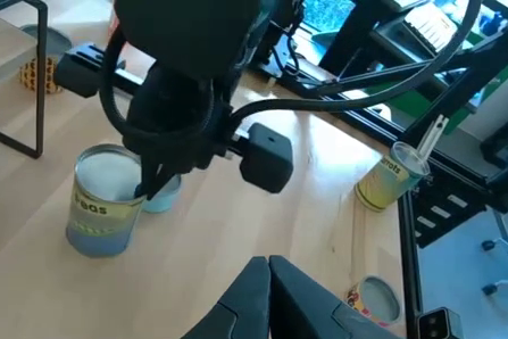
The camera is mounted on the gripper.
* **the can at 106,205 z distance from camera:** 31.2 centimetres
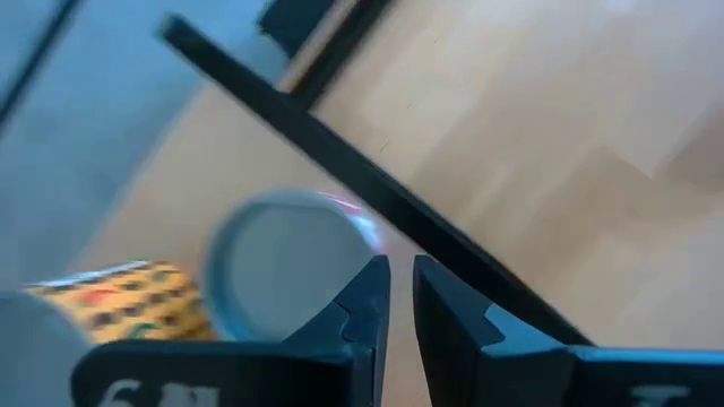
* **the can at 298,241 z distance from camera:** 14.2 centimetres
